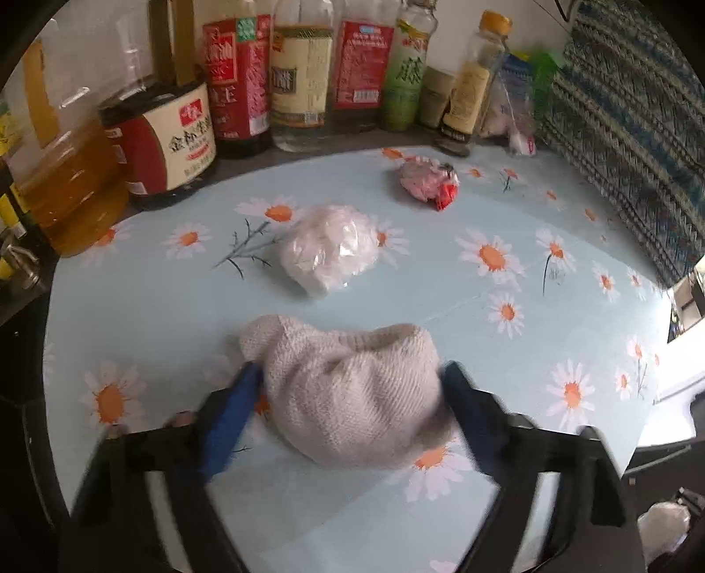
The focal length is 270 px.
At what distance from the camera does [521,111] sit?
0.301 m

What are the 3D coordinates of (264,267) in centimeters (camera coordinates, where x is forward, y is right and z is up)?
(17.3, -5.9, 1.8)

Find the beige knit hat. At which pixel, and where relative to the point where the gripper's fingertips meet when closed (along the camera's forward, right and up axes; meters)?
[353, 392], offset (-0.043, 0.000, 0.002)

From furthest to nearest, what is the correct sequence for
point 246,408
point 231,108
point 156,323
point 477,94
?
point 477,94 → point 231,108 → point 156,323 → point 246,408

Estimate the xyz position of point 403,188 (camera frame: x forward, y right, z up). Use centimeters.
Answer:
(23.6, 4.6, 9.8)

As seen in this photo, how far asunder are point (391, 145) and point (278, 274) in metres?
0.212

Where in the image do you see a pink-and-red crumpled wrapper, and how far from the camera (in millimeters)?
(428, 181), 199 millimeters

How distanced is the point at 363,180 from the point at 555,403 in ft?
0.809

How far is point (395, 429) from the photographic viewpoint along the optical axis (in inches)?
3.41

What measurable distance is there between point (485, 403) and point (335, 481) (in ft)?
0.284

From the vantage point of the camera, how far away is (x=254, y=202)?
20.4 centimetres

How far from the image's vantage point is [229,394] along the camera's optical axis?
0.085 m

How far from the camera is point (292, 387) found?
0.093 meters

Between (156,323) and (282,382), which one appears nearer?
(282,382)

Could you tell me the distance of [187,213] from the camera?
191 mm

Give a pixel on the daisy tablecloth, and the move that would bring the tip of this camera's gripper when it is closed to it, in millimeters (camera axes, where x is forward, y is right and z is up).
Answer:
(551, 309), offset (58, 169, 22)

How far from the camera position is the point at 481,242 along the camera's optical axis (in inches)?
8.41

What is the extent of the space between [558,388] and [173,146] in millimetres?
346

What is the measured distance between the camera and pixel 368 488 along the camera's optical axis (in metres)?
0.114

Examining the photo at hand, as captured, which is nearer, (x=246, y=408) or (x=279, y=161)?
(x=246, y=408)
